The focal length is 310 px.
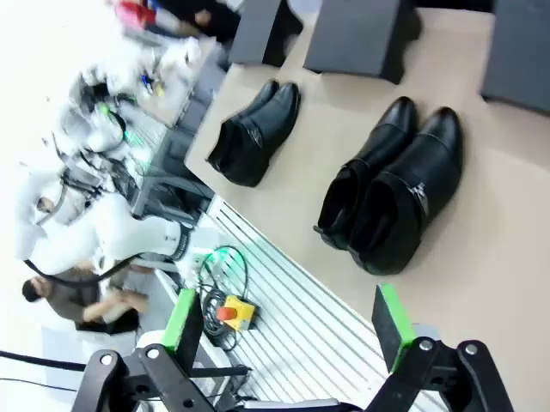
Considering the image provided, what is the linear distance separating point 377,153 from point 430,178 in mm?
87

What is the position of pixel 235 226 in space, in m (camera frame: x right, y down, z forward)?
(-0.130, 0.045, 0.988)

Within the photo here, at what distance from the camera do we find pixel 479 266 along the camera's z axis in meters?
0.345

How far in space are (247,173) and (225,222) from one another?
1.243 ft

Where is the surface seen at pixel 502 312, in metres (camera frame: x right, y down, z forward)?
(0.284, 0.127, 0.304)

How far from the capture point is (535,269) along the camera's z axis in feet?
0.933

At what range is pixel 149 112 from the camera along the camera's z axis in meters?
2.213

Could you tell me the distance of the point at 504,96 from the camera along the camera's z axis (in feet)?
1.001

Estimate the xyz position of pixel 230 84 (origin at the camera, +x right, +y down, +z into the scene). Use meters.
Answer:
(-0.152, -0.432, 0.990)

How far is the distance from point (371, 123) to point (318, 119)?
13.7 centimetres

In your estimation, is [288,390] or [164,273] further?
[164,273]

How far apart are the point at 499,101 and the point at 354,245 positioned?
0.316 metres

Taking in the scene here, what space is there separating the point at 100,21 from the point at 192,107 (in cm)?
281.6

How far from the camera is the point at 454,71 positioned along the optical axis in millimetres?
429

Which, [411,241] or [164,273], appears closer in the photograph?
[411,241]

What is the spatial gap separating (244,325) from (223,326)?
119 mm

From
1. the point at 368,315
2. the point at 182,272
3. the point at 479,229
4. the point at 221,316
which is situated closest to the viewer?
the point at 479,229

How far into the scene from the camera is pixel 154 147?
187.3 centimetres

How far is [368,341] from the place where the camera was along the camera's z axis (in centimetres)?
56.9

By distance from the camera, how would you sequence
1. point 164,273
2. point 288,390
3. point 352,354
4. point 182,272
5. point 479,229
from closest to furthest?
1. point 479,229
2. point 352,354
3. point 288,390
4. point 182,272
5. point 164,273

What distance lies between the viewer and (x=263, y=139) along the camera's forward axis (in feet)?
2.197

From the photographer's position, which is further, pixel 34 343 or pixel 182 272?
pixel 34 343

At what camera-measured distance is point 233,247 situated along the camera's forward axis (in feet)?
3.117
